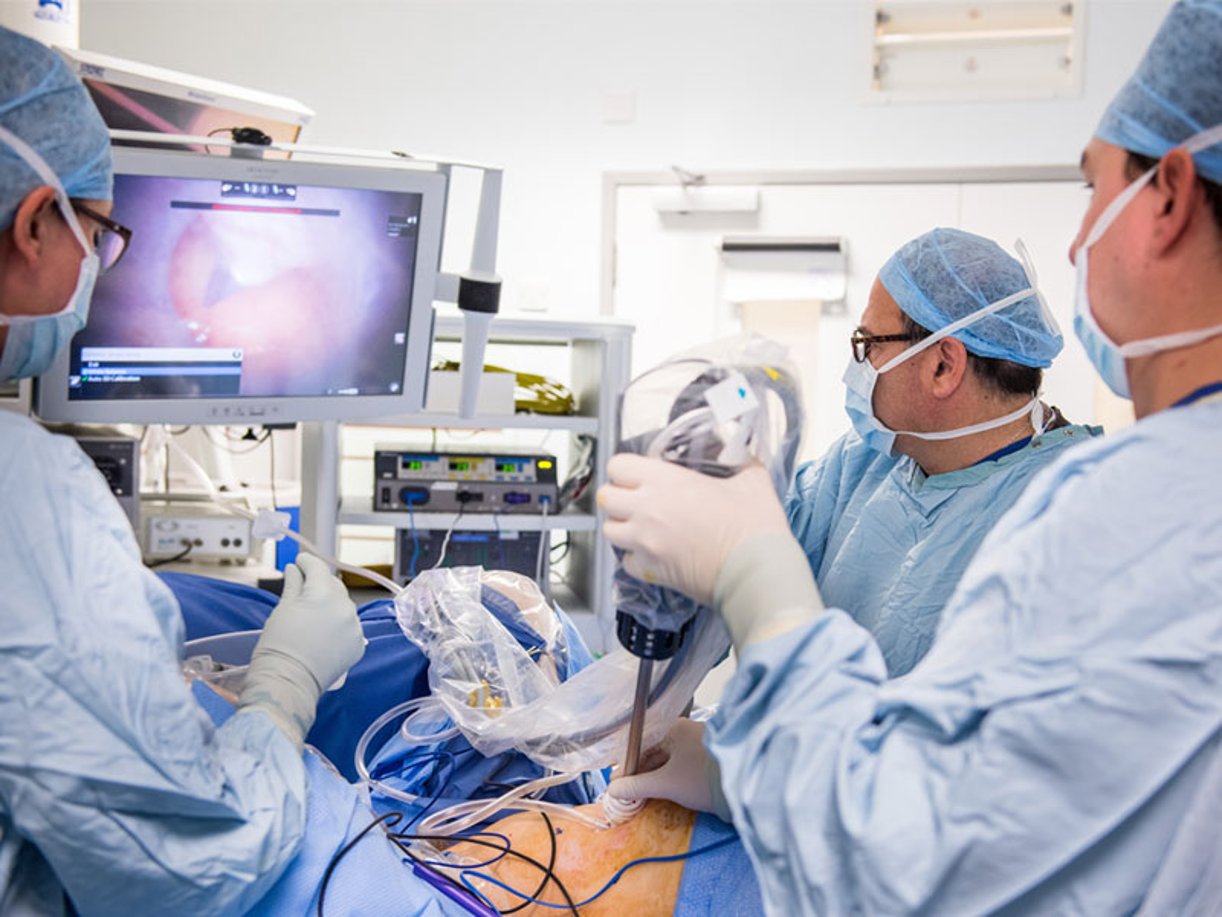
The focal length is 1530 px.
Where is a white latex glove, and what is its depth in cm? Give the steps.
Position in the image: (303, 647)
Edge pixels: (277, 725), (329, 569)
Size in pixels = sqrt((329 - 277)**2 + (725 - 569)**2) = 164 px
True size ~ 17.3 cm
Distance = focal length * true size / size in pixels = 1530 * 17.3 / 164 = 161.4 cm
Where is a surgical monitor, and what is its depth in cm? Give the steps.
Position in the image: (258, 295)
Edge pixels: (38, 381), (439, 249)
Size in pixels = sqrt((439 - 38)**2 + (381 - 249)**2) = 422 px
True size ~ 54.0 cm
Distance = focal length * true size / size in pixels = 1530 * 54.0 / 422 = 195.8 cm
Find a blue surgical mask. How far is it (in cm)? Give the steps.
Position in the image: (869, 379)
Edge pixels: (853, 425), (1051, 314)
Size in pixels = sqrt((1051 - 853)**2 + (425 - 314)**2) = 227 px
True size ~ 28.8 cm
Distance = focal length * true size / size in pixels = 1530 * 28.8 / 227 = 194.1 cm
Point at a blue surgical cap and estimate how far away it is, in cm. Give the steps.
Position in the image: (966, 291)
Edge pixels: (898, 251), (1059, 350)
Size in pixels = sqrt((1059 - 898)**2 + (350 - 251)**2) = 189 px
True size ~ 22.9 cm
Distance = focal length * true size / size in pixels = 1530 * 22.9 / 189 = 185.4 cm
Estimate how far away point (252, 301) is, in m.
1.970
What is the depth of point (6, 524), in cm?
129.4
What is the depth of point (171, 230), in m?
1.897
